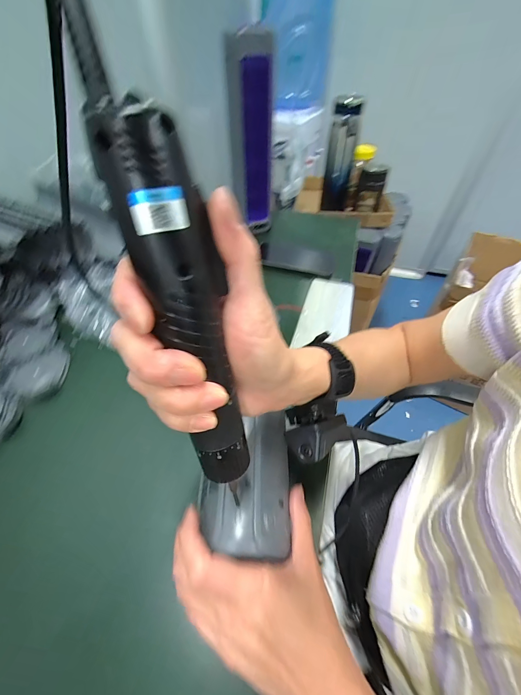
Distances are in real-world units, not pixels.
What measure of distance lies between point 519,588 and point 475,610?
5.3cm

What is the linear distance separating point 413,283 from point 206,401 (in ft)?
6.30

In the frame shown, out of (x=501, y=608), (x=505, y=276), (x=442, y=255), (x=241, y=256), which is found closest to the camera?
(x=241, y=256)

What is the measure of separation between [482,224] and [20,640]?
224.6 centimetres

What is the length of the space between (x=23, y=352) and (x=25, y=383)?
0.207 ft

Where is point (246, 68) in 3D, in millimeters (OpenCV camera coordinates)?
(-21, -420, 435)

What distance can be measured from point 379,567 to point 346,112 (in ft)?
3.09

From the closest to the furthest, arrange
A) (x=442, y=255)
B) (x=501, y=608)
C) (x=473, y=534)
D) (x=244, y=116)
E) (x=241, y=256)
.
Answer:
1. (x=241, y=256)
2. (x=501, y=608)
3. (x=473, y=534)
4. (x=244, y=116)
5. (x=442, y=255)

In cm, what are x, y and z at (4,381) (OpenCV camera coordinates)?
(-34.5, 4.5, 38.9)

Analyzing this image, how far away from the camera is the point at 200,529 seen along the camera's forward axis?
21.9 cm

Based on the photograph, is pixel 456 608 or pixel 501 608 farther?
pixel 456 608

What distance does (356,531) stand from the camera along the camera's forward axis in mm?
342

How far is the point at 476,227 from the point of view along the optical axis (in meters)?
1.62

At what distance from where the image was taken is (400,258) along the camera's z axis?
1.77 metres

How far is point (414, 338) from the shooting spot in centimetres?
30.9

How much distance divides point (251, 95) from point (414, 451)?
611mm

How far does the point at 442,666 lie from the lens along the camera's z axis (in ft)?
0.76

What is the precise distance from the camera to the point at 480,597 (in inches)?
7.97

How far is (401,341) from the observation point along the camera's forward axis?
31.2 cm

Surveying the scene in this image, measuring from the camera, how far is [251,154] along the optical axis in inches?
20.82

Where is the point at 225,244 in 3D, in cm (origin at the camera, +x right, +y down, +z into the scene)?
(-1.6, -4.9, 13.7)
